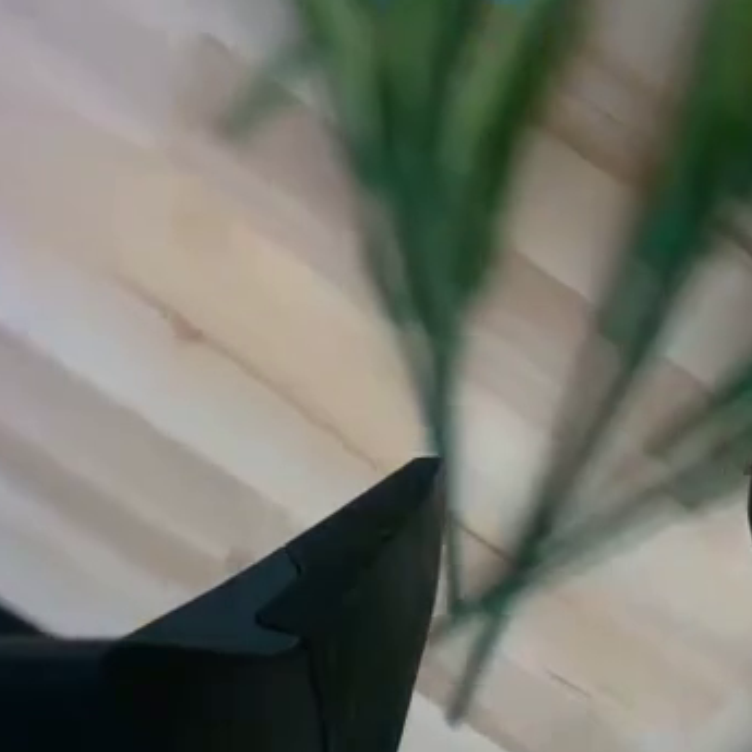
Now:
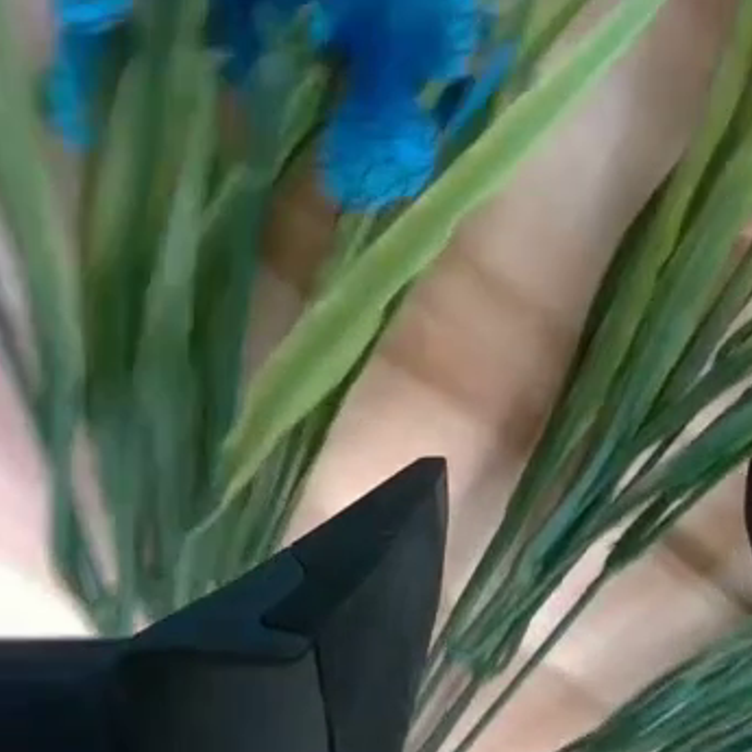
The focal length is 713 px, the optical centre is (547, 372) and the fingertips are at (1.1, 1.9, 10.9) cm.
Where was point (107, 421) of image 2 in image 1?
[391, 182]
